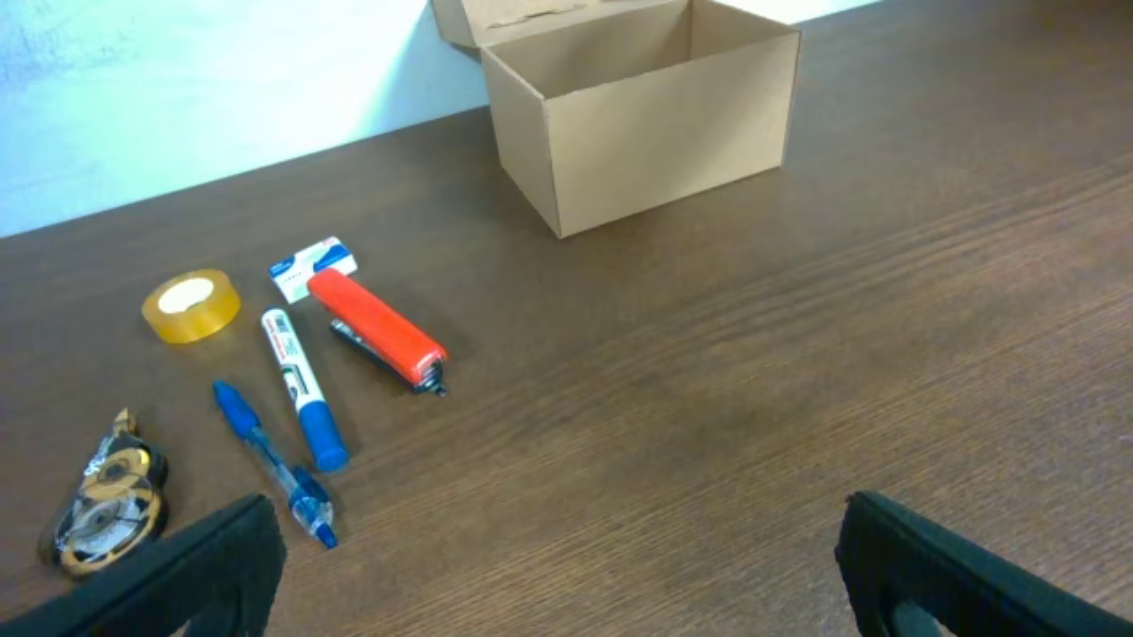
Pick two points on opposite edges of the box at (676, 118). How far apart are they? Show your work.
Physical size: about 22.1 cm
Edge pixels: (493, 118), (788, 118)
Apparent size = 788 - 493 = 295 px
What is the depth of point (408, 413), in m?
0.307
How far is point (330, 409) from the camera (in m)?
0.315
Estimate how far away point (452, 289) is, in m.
0.383
